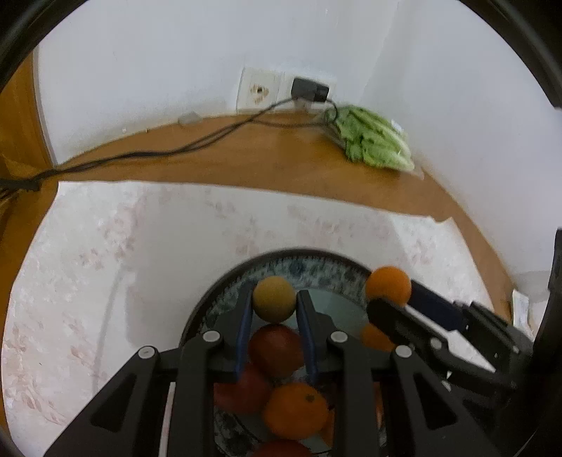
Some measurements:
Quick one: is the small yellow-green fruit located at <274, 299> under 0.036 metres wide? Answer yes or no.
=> Yes.
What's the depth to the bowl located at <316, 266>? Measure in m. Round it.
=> 0.16
